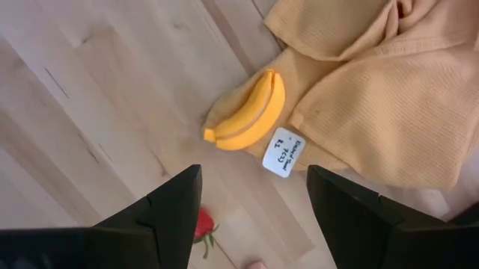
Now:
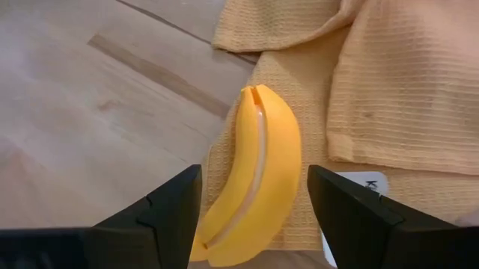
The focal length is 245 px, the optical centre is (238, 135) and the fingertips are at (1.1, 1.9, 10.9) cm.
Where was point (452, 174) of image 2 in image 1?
[331, 153]
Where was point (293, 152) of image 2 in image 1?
[274, 116]
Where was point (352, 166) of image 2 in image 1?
[295, 130]
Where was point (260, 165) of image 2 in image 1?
[259, 114]
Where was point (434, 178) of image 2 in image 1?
[323, 152]
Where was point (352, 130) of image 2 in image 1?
[306, 114]
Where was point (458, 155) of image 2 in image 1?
[338, 147]
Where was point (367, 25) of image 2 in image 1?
[347, 69]
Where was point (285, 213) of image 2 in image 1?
[257, 139]
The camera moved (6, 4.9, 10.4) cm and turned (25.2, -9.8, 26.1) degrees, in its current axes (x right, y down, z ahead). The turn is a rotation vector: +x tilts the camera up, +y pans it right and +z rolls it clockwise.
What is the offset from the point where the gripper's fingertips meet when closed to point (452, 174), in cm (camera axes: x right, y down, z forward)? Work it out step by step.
Same point in image 1: (331, 153)
Lens distortion: small
Corrected for the turn = (331, 153) rotated by (-25.2, 9.8, -26.1) degrees = (420, 210)
Disparity in y = 210 - 174 = 36 px
Pixels from centre = 210 - 135 = 75 px
Depth = (focal length · move down - pixels from centre · move ahead) / disparity = (245 · 4.9 - 75 · 10.4) / 36 = (1200.5 - 780) / 36 = 420.5 / 36 = 11.7 cm
Right of the camera ≈ 10.4 cm
Down from the camera ≈ 1.9 cm
Offset = (right, down, depth) - fingertips = (10.4, 1.9, 11.7) - (1.1, 1.9, 10.9) = (9.3, 0.0, 0.8) cm
Between the fingers? no
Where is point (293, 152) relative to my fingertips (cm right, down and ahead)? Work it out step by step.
Same point in image 1: (274, 116)
Lens distortion: small
Corrected for the turn = (274, 116) rotated by (-25.2, 9.8, -26.1) degrees = (333, 199)
Disparity in y = 199 - 152 = 47 px
Pixels from centre = 199 - 135 = 64 px
Depth = (focal length · move down - pixels from centre · move ahead) / disparity = (245 · 4.9 - 64 · 10.4) / 47 = (1200.5 - 665.6) / 47 = 534.9 / 47 = 11.4 cm
Right of the camera = (x - centre x) · depth / focal length = (293 - 238) · 11.4 / 245 = 2.6 cm
Down from the camera = (y - centre y) · depth / focal length = (152 - 135) · 11.4 / 245 = 0.8 cm
Offset = (right, down, depth) - fingertips = (2.6, 0.8, 11.4) - (1.1, 1.9, 10.9) = (1.5, -1.1, 0.5) cm
Between the fingers? maybe
